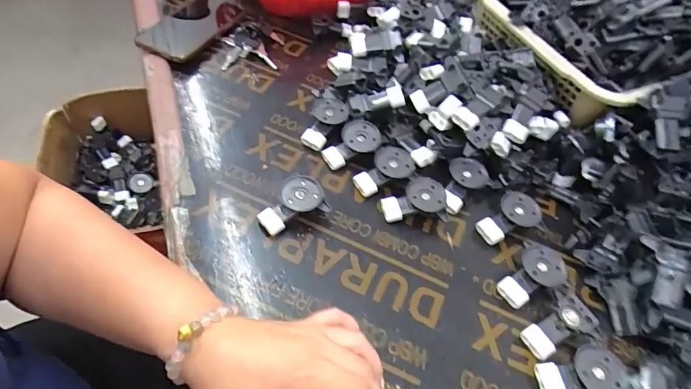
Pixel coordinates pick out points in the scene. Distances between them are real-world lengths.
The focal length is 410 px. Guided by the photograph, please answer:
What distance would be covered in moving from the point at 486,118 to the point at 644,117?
0.161 meters

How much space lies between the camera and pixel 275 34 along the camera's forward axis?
1.948 ft

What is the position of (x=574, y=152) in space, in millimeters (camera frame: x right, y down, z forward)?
(278, -51, 492)

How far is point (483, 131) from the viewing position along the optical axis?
45.9 cm

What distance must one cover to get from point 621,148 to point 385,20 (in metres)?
0.344

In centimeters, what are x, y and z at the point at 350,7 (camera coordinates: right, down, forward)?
(0.8, -28.9, 62.8)

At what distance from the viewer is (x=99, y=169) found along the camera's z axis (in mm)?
758

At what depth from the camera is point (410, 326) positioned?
37.3 centimetres

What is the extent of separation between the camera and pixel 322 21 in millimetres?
603

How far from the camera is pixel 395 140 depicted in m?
0.485

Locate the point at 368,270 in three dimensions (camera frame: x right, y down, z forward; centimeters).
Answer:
(2.3, 7.5, 40.0)

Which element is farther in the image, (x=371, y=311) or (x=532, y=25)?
(x=532, y=25)

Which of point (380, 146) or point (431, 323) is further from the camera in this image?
point (380, 146)

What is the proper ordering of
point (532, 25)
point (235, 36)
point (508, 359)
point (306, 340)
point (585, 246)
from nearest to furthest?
point (306, 340), point (508, 359), point (585, 246), point (532, 25), point (235, 36)

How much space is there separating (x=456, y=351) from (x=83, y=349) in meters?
0.445

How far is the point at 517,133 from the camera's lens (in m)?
0.462

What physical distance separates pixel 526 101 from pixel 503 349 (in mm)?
276

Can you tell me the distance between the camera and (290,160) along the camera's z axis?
47.1cm

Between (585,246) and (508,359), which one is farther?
(585,246)

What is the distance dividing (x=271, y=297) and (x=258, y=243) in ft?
0.187

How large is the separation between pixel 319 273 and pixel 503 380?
0.188 m

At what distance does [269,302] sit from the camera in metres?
0.369

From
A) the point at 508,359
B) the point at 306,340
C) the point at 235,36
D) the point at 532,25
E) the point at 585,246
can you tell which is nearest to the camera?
the point at 306,340
